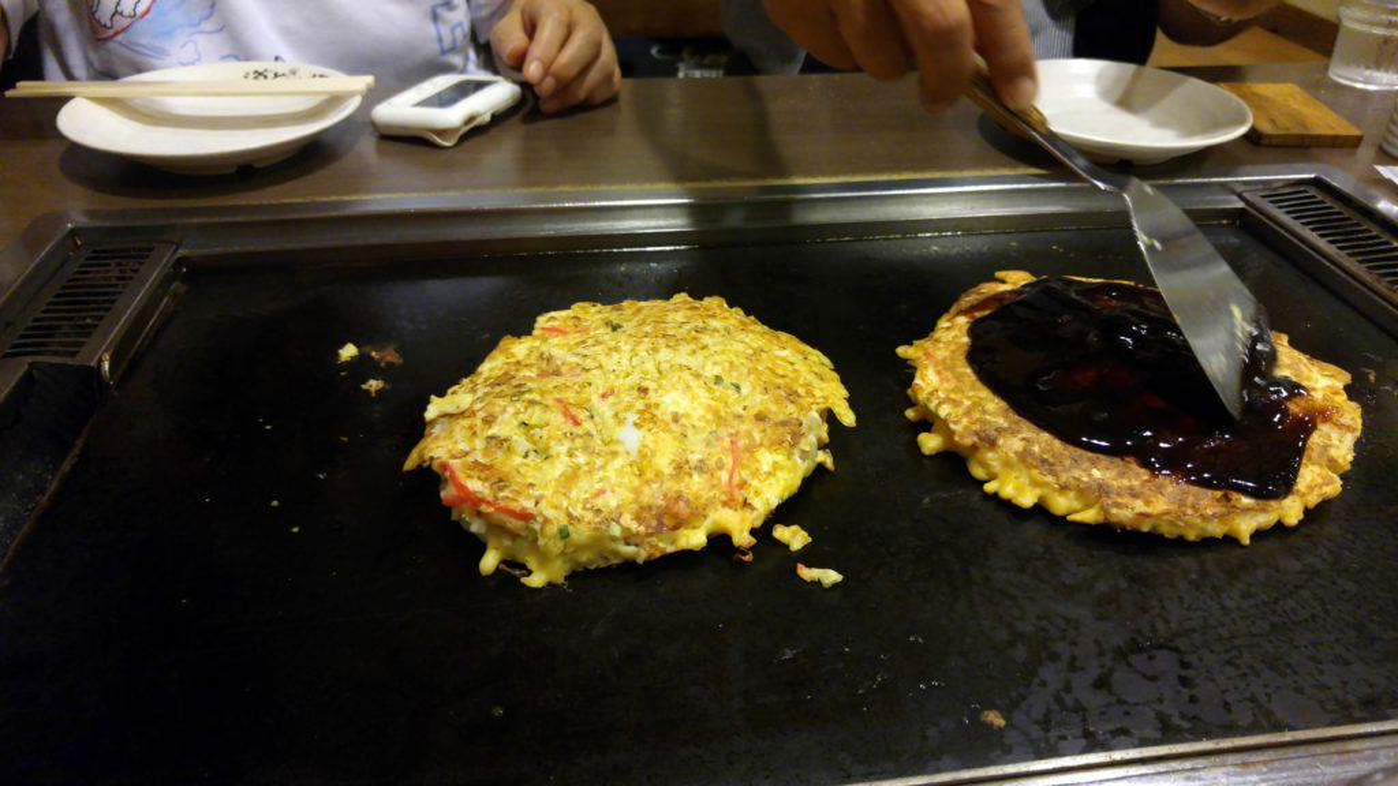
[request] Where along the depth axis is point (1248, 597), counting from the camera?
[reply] about 0.364 meters
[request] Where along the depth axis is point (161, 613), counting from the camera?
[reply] about 0.351 meters
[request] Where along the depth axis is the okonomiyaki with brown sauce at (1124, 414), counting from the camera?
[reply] about 0.403 meters
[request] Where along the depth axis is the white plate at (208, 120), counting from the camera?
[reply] about 0.561 meters
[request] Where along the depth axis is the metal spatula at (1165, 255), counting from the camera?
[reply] about 0.430 meters
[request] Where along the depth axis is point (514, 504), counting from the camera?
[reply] about 0.371 meters
